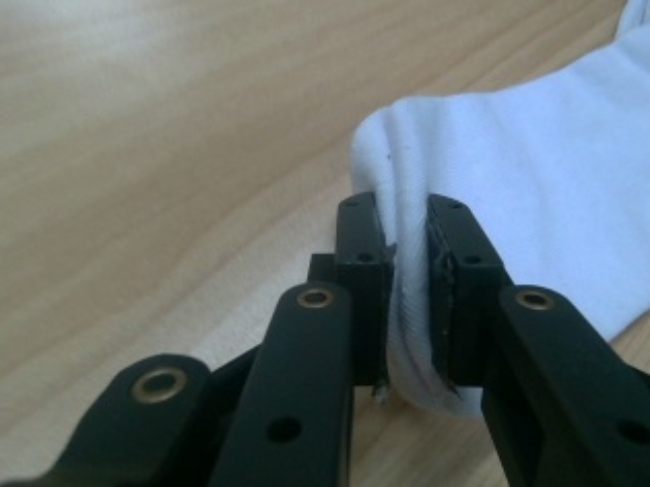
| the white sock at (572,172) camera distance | 13.3 centimeters |
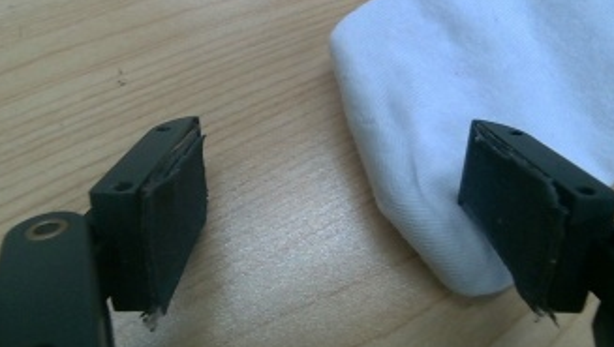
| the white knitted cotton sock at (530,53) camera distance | 11.2 centimeters |
